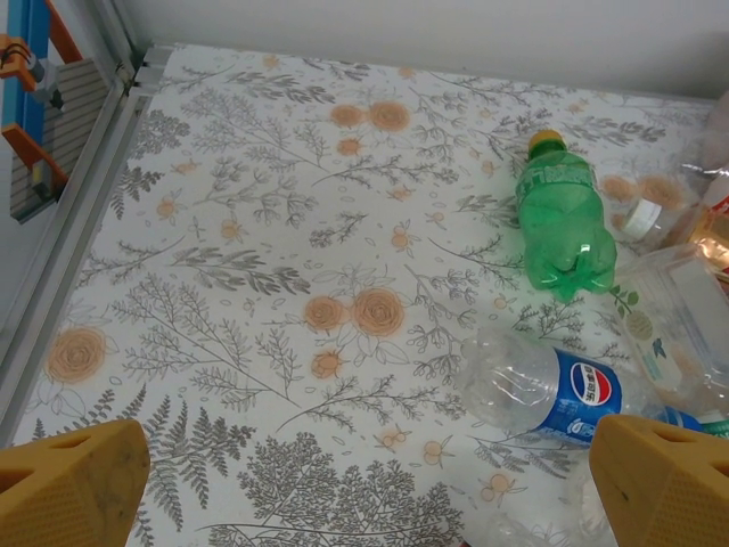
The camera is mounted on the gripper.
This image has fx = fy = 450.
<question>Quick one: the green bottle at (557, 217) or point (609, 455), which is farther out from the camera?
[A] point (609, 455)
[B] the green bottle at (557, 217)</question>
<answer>B</answer>
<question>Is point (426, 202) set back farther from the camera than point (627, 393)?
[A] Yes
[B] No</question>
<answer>A</answer>
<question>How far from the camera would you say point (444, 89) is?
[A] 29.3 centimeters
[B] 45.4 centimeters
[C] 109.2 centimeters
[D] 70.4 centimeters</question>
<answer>B</answer>
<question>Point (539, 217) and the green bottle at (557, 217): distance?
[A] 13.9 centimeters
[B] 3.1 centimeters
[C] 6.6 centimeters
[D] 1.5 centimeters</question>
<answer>D</answer>
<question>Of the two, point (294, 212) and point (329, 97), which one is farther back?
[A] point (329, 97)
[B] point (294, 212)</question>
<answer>A</answer>
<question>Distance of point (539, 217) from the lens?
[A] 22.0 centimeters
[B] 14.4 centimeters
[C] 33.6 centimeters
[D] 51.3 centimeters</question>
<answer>C</answer>
